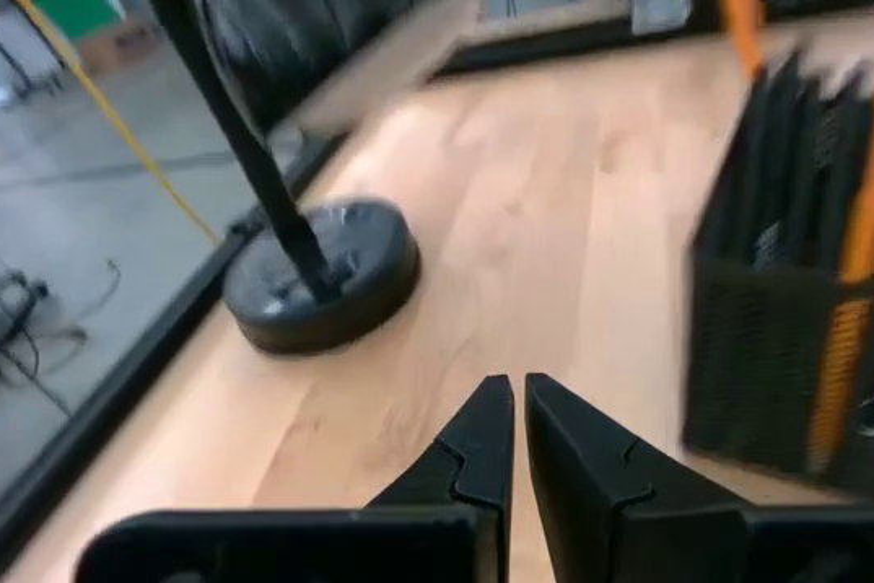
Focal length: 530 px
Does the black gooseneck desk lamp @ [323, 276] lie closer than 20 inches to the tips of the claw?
yep
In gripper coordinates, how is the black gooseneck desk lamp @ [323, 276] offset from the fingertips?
left: 3.7 inches, down: 1.6 inches, forward: 8.1 inches
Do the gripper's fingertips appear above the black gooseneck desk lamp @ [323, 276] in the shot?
nope
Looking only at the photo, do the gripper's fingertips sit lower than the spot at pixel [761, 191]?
yep
